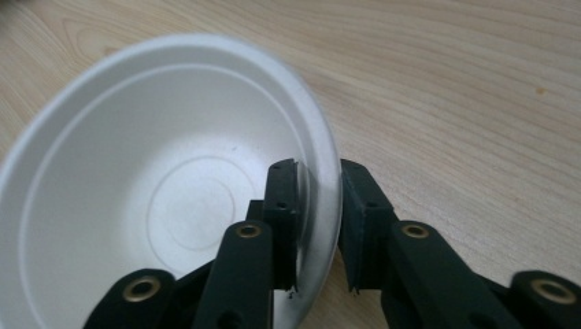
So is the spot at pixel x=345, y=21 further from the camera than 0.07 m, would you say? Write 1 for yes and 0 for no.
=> 1
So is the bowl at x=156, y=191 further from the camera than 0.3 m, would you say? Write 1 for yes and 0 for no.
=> 0
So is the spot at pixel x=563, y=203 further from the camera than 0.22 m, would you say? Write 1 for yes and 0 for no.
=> 0
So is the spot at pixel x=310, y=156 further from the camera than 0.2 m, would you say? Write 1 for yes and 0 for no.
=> 0
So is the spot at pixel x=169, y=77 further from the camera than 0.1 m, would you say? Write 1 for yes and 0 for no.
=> 1
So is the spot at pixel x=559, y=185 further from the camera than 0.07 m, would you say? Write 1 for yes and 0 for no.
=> 1
